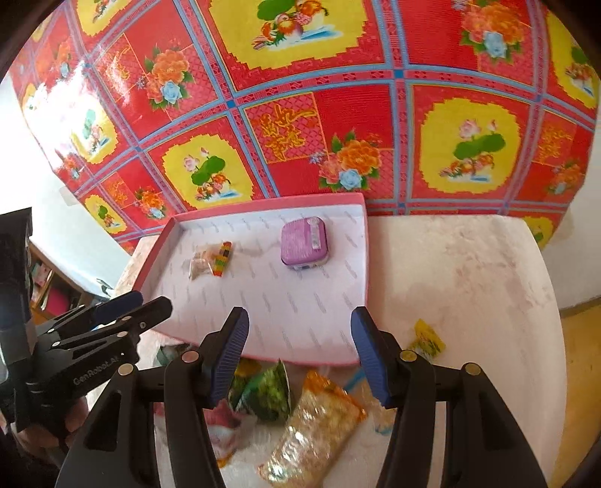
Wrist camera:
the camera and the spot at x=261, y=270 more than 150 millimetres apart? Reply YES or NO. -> YES.
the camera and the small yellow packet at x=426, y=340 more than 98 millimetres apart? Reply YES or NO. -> YES.
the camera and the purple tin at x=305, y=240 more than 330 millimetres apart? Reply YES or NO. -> NO.
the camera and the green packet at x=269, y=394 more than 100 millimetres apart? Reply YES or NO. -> YES.
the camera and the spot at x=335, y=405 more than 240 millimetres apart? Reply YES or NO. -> NO.
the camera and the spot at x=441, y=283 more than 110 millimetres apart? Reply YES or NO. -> YES.
